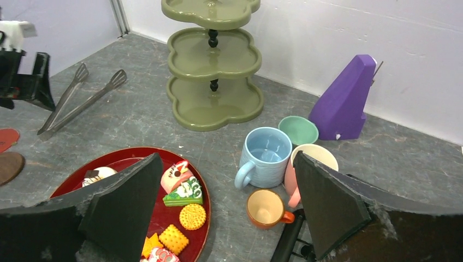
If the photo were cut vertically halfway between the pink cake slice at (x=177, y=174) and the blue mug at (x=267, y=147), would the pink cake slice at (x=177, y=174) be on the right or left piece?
left
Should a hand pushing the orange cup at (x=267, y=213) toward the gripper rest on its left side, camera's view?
no
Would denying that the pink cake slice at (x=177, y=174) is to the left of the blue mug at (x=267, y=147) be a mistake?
yes
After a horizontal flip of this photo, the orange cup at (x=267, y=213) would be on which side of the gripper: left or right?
left
